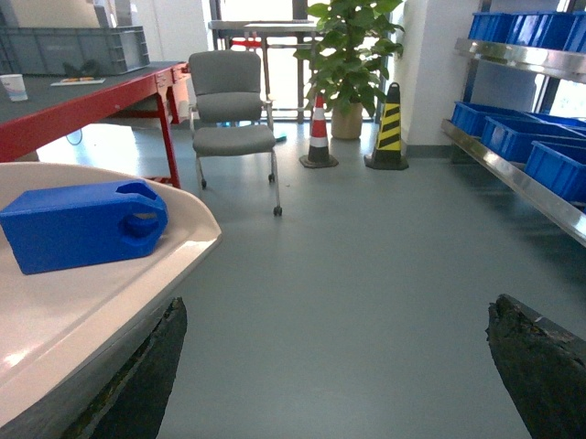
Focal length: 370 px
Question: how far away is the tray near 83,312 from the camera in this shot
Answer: 219 mm

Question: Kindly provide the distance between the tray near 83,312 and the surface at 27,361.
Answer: 36 mm

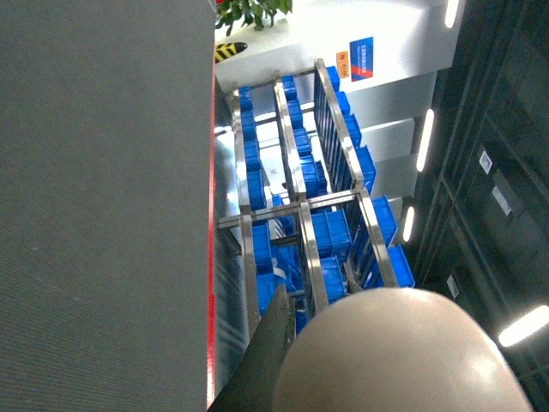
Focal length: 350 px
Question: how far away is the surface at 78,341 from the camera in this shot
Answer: 277 mm

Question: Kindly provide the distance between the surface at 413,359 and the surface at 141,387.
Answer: 357 mm

